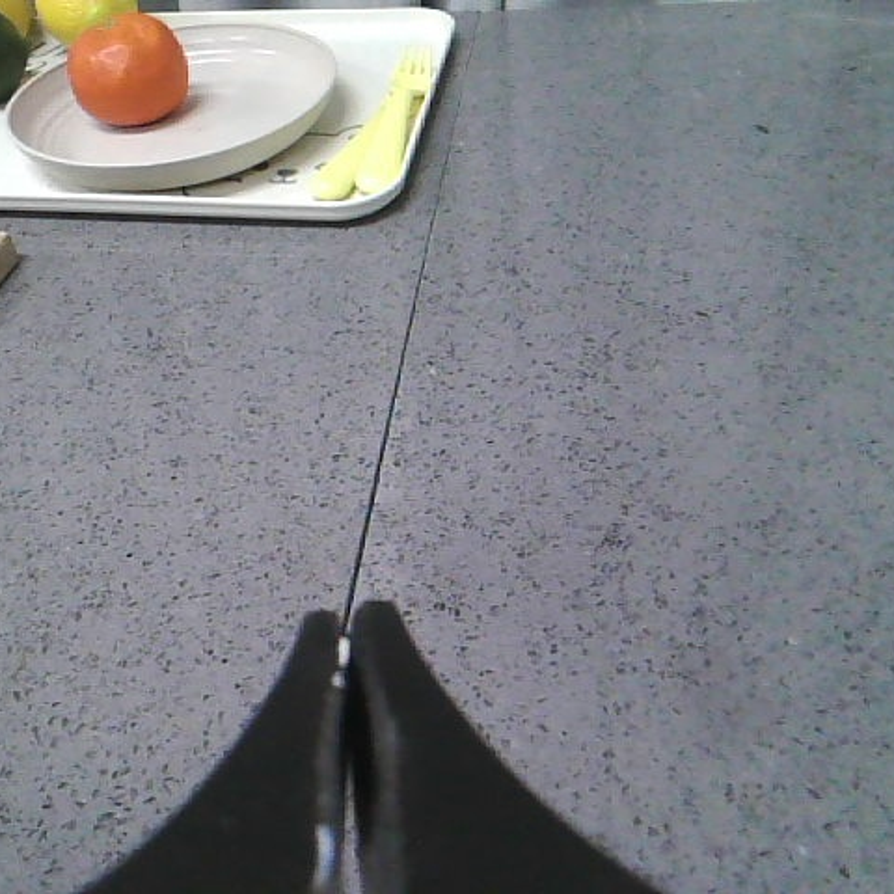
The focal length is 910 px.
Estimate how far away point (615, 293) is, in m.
0.411
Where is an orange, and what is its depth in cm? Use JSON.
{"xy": [129, 66], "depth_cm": 53.1}
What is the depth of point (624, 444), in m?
0.343
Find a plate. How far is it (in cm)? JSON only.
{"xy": [261, 79], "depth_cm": 61.5}
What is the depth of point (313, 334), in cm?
41.0
